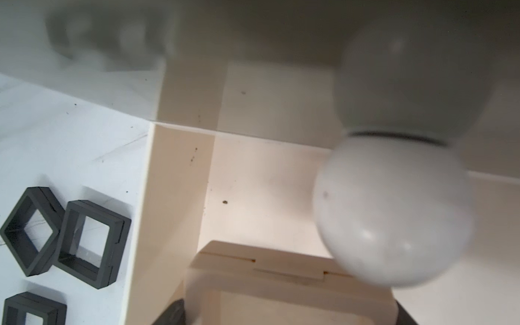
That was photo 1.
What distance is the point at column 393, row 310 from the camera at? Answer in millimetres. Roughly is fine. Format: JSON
{"estimate_mm": 73}

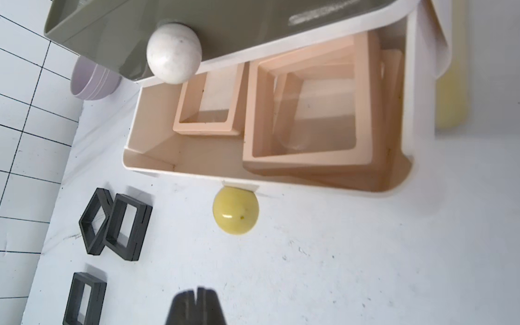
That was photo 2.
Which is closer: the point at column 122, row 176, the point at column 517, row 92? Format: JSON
{"estimate": "point at column 517, row 92"}

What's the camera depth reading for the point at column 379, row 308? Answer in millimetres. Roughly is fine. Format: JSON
{"estimate_mm": 246}

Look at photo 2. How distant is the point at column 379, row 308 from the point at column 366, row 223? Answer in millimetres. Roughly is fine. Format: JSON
{"estimate_mm": 53}

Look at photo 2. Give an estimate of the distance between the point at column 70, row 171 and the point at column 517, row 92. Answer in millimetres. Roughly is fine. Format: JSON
{"estimate_mm": 659}

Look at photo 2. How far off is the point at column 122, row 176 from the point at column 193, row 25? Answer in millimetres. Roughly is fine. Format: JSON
{"estimate_mm": 383}

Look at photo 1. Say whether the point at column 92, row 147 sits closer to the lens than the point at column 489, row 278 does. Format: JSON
{"estimate": false}

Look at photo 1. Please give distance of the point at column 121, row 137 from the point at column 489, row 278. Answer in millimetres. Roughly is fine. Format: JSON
{"estimate_mm": 367}

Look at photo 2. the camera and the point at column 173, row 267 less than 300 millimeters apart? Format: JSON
{"estimate": false}

